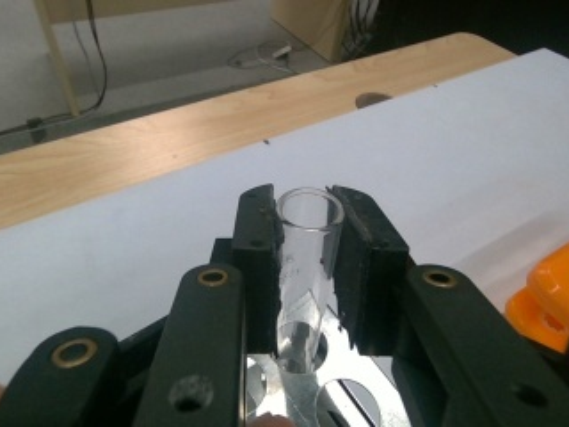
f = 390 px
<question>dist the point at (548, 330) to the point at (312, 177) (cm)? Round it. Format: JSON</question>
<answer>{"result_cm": 16}</answer>
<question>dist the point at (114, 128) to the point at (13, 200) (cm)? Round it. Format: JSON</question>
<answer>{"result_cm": 10}</answer>
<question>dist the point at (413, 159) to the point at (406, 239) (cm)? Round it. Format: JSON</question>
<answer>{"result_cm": 9}</answer>
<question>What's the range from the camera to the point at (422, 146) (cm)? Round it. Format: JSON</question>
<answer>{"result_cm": 32}</answer>
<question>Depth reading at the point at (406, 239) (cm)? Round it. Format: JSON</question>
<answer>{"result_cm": 25}</answer>
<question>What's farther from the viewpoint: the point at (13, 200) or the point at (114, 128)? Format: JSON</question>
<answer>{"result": "point at (114, 128)"}</answer>
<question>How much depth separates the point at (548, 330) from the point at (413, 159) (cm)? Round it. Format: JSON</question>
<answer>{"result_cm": 12}</answer>
